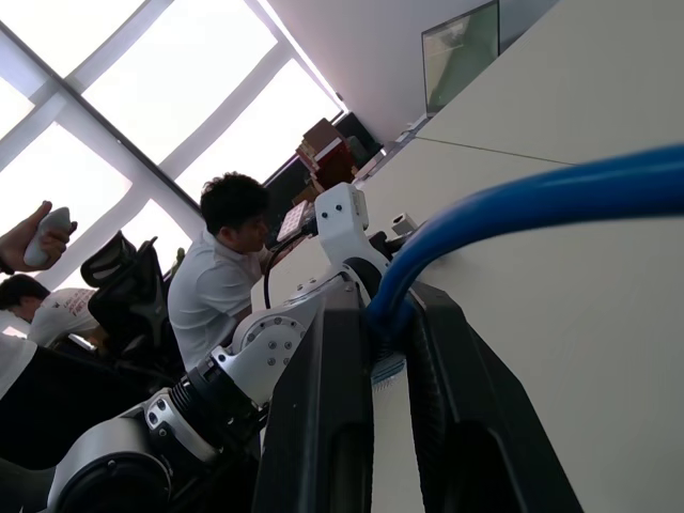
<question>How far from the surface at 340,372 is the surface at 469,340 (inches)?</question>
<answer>Approx. 0.9in.</answer>
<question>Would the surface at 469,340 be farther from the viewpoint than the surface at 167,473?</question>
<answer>Nope.</answer>
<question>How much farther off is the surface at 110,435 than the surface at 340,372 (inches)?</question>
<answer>Approx. 7.7in.</answer>
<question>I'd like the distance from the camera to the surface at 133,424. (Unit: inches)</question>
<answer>Approx. 10.8in.</answer>
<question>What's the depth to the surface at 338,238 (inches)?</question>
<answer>Approx. 11.6in.</answer>
